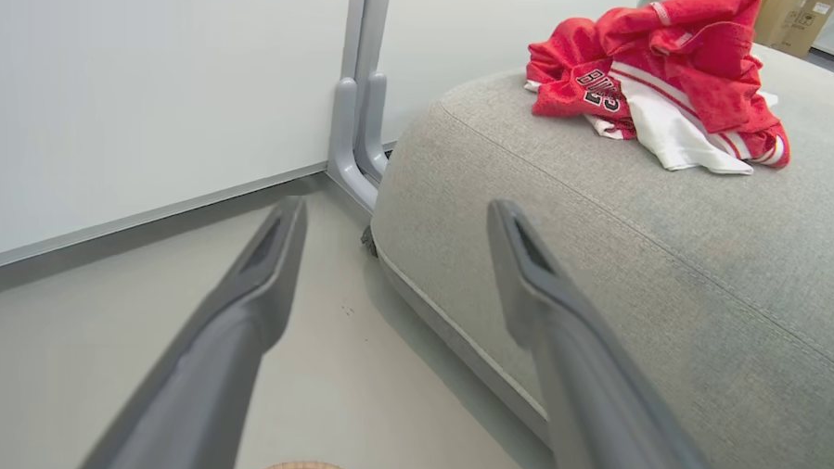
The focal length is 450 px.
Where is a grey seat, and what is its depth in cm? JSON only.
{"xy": [774, 278], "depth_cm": 33.5}
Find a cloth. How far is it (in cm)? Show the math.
Location: (649, 69)
Edge pixels: (635, 8), (669, 169)
Size in pixels = √((669 - 635)² + (169 - 8)²) = 165 px
Actual size ≈ 15.3 cm
Distance from the camera = focal length · actual size / size in pixels = 450 · 15.3 / 165 = 41.7 cm
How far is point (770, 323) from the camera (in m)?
0.320
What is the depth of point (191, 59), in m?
0.562
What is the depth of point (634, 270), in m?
0.368
